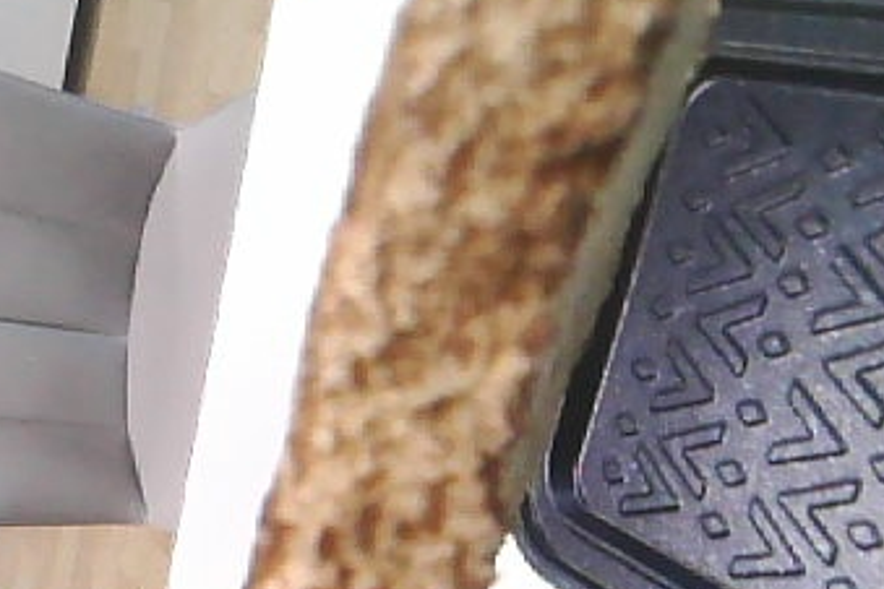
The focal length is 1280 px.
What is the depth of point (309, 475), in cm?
7.9
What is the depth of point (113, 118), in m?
1.347
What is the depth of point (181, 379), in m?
1.330
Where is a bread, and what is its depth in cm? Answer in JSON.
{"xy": [548, 37], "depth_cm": 6.9}
